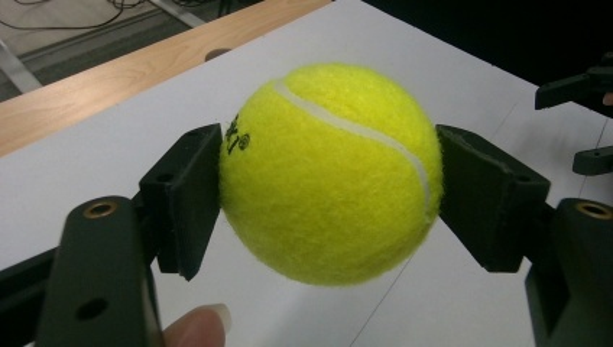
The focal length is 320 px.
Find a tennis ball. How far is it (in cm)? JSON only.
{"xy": [330, 169], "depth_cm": 8.0}
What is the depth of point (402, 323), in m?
0.213
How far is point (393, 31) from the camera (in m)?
0.459
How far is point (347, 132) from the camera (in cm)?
8.1
